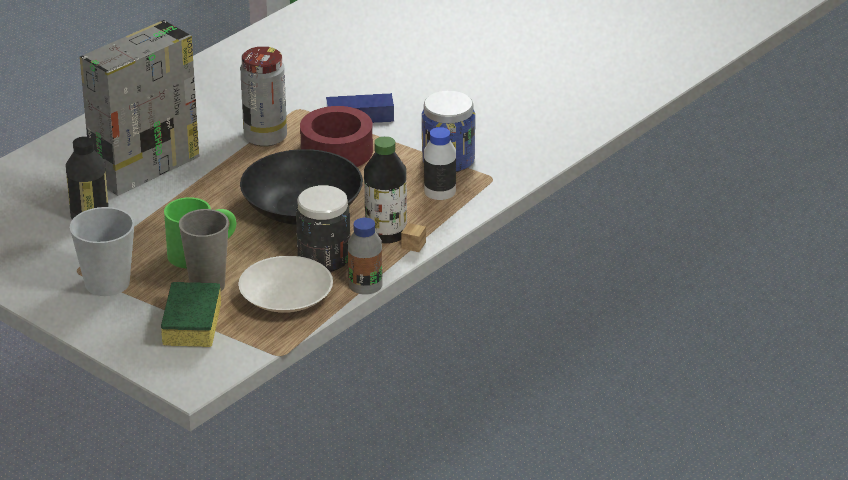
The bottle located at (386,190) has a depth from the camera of 3.7 metres.
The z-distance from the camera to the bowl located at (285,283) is 3.6 metres.
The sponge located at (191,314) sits 3.5 metres from the camera.
